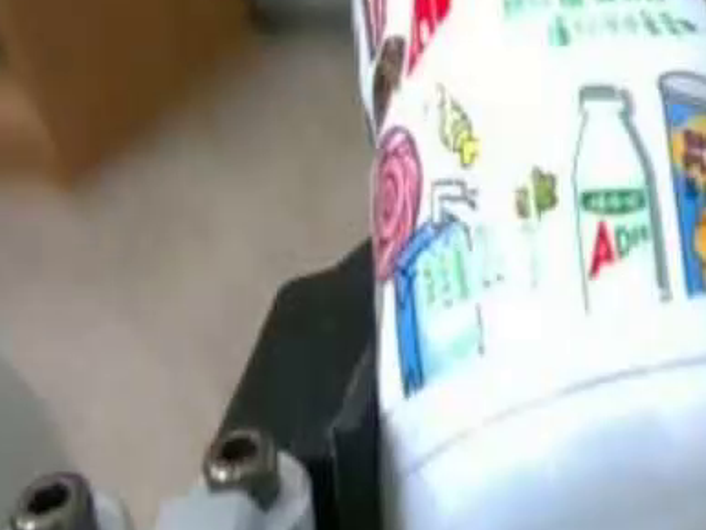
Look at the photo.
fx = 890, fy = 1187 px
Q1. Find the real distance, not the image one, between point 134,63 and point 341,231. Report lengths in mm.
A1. 344 millimeters

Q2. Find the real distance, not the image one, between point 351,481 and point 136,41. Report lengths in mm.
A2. 918 millimeters

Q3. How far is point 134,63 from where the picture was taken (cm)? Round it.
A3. 97 centimeters

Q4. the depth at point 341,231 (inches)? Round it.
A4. 29 inches

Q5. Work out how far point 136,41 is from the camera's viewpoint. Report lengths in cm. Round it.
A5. 97 centimeters

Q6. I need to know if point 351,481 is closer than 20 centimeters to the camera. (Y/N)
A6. Y

